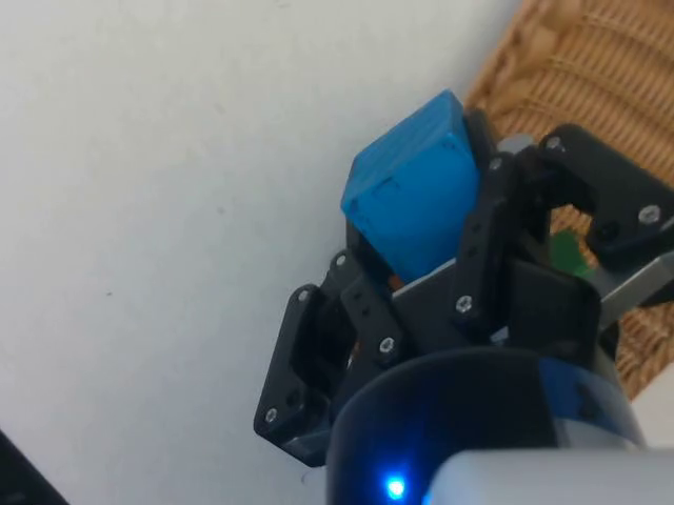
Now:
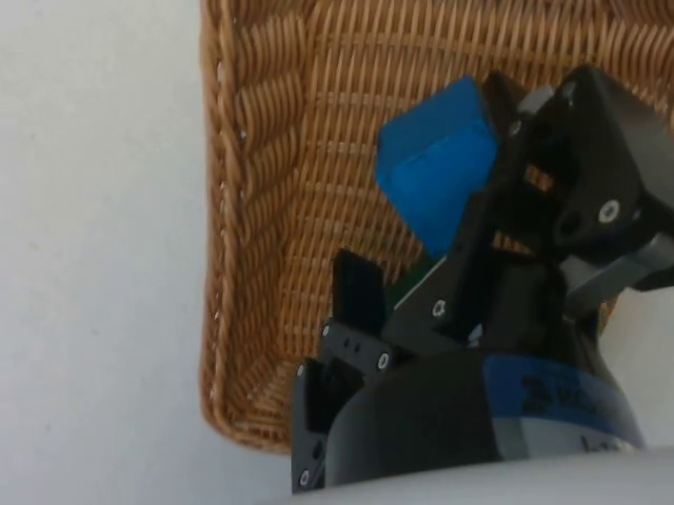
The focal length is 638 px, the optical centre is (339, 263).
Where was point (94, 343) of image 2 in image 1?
[213, 221]
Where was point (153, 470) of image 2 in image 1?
[189, 369]
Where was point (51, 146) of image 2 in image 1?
[292, 22]
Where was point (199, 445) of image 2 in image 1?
[250, 356]
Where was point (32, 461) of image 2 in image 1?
[71, 324]
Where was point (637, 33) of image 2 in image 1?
out of view
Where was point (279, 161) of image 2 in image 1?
[507, 101]
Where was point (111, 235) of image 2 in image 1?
[294, 123]
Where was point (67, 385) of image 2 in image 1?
[161, 255]
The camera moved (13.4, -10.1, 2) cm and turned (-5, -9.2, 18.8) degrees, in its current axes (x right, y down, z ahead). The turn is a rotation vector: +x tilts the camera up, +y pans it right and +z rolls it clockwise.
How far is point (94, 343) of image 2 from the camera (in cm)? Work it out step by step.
Match in image 1: (213, 221)
Lens distortion: small
Corrected for the turn = (213, 221) rotated by (5, 9.2, -18.8) degrees = (299, 193)
Shift in x = 299 - 94 = 205 px
Pixels from centre = 299 - 339 = -40 px
Depth = (focal length * move right - pixels from centre * move ahead) / shift = (638 * 13.4 - (-40) * 2) / 205 = (8549.2 - (-80)) / 205 = 8629.2 / 205 = 42.1 cm
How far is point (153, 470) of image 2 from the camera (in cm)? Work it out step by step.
Match in image 1: (189, 369)
Lens distortion: small
Corrected for the turn = (189, 369) rotated by (5, 9.2, -18.8) degrees = (325, 337)
Shift in x = 325 - 153 = 172 px
Pixels from centre = 325 - 339 = -14 px
Depth = (focal length * move right - pixels from centre * move ahead) / shift = (638 * 13.4 - (-14) * 2) / 172 = (8549.2 - (-28)) / 172 = 8577.2 / 172 = 49.9 cm
